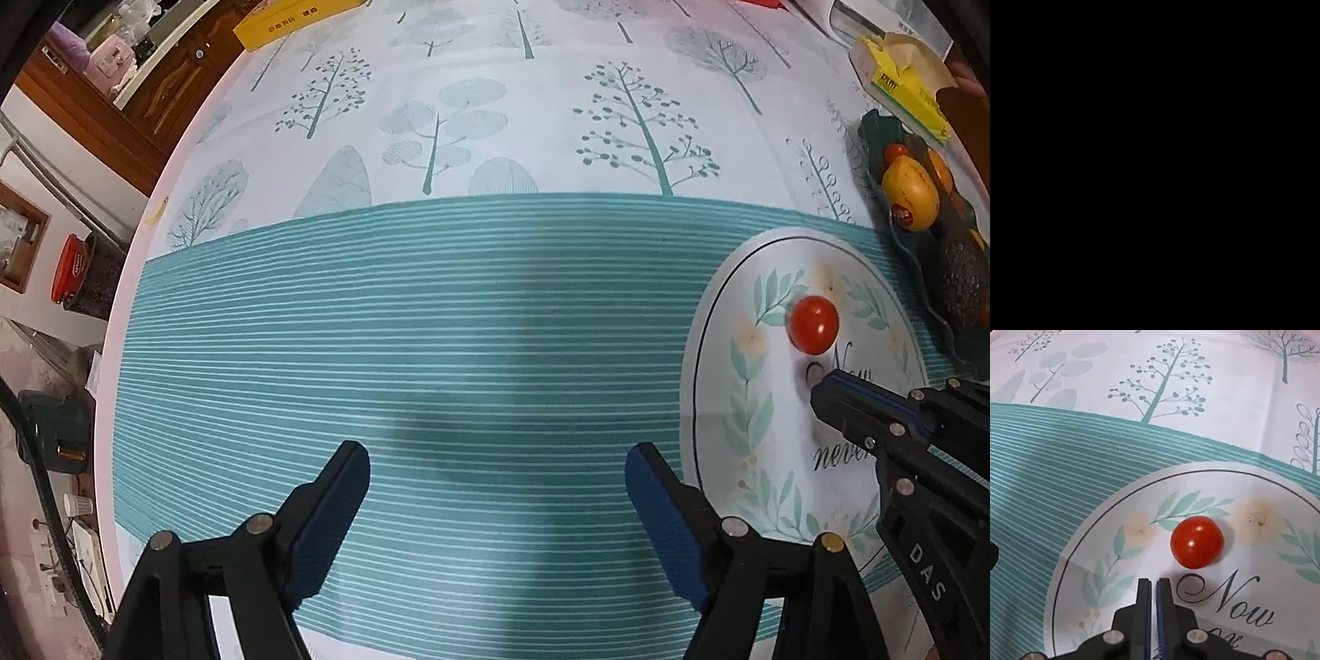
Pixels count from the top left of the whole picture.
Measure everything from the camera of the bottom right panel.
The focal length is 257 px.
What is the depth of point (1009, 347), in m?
0.285
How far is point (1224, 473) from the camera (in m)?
0.156
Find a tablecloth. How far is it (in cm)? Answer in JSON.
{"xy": [1298, 649], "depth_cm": 11.3}
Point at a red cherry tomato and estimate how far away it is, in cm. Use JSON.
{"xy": [1196, 541], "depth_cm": 12.3}
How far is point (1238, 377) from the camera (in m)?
0.186
